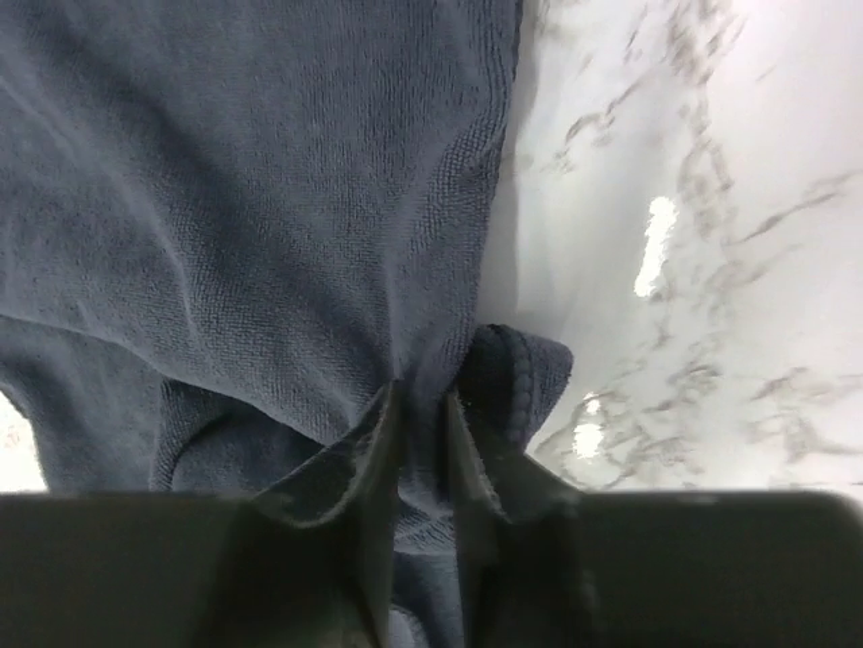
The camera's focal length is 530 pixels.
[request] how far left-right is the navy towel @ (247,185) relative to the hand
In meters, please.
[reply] Left 0.057 m.
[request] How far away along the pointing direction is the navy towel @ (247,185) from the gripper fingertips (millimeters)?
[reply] Approx. 65 mm.
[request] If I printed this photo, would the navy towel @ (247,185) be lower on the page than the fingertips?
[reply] No.
